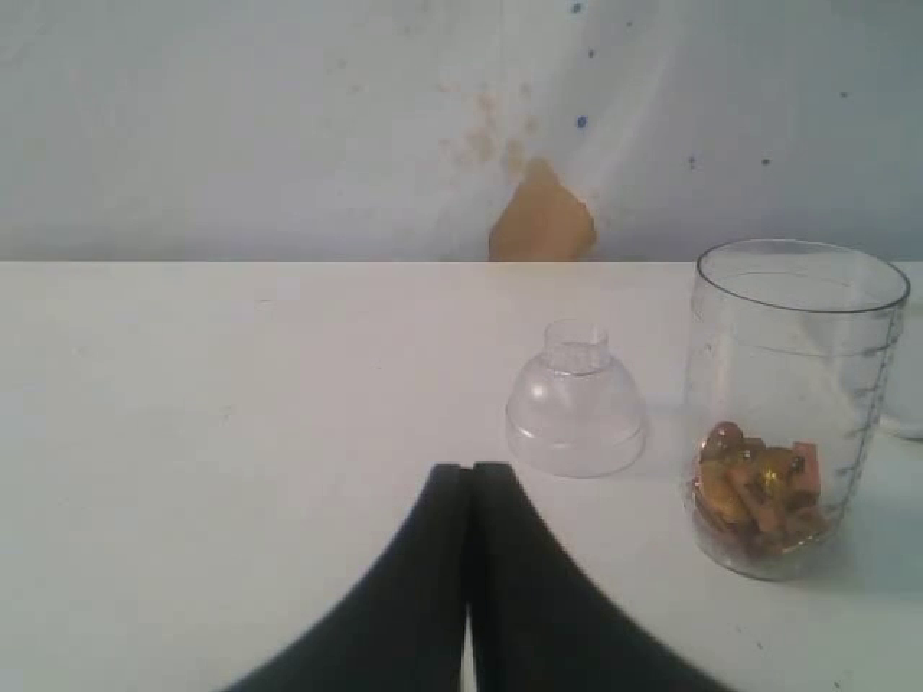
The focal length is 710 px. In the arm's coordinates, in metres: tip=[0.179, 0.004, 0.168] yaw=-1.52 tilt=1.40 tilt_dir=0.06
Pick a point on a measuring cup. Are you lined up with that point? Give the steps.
Measuring cup: at (792, 402)
Spot straight below the gripper: below the image
Offset right in the image ≈ 0.113 m
Offset up in the image ≈ 0.113 m
Image right, in the arm's axes = (cos(yaw), sin(yaw)) = (cos(-1.52), sin(-1.52)) = (0.051, -0.999)
Image up, in the arm's axes = (-sin(yaw), cos(yaw)) = (0.999, 0.051)
Move = offset right * image right + offset up * image up = 0.113 * (0.051, -0.999) + 0.113 * (0.999, 0.051) = (0.119, -0.107) m
Target = tip + move = (0.179, 0.004) + (0.119, -0.107) = (0.298, -0.103) m
Distance to move = sqrt(0.119^2 + (-0.107)^2) = 0.160 m
Lined up (within 0.02 m)? 0.160 >= 0.02, so no
